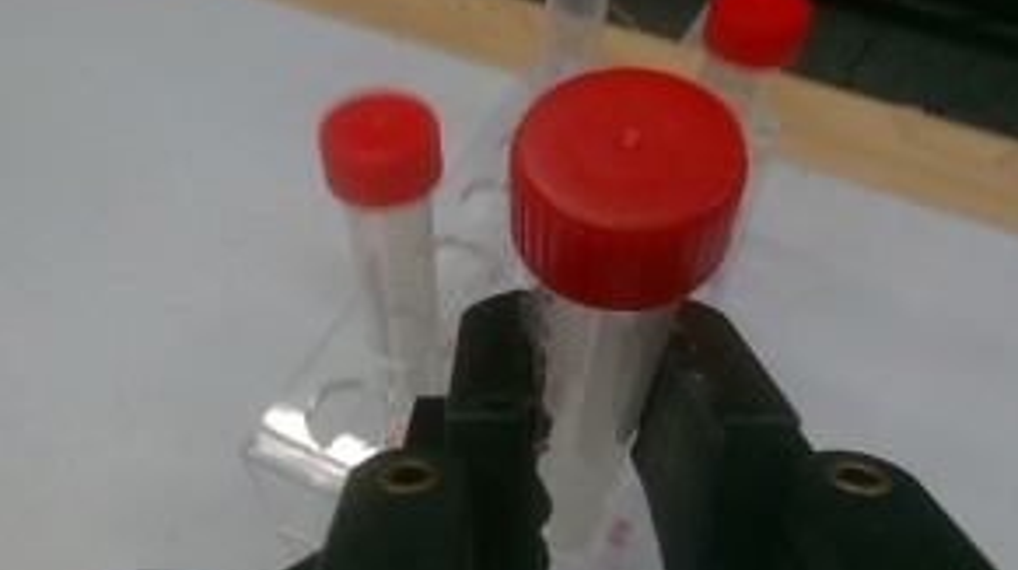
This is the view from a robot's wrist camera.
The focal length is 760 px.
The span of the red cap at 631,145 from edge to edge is 1.6 centimetres.
